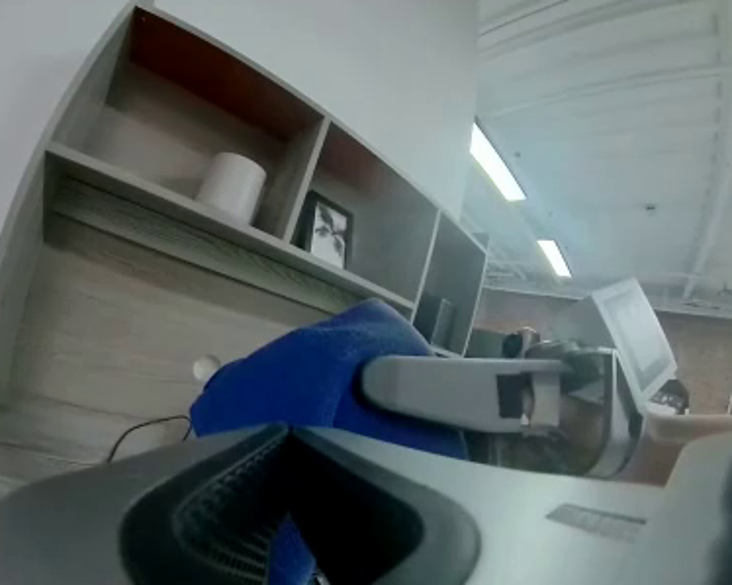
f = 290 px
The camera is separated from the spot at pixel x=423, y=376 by 13.8 centimeters.
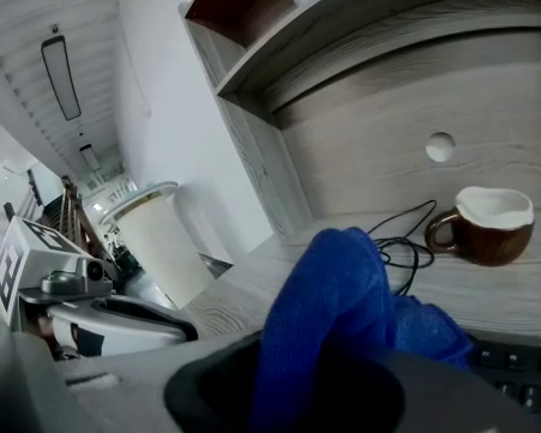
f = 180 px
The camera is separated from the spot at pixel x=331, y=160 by 37.4 centimeters.
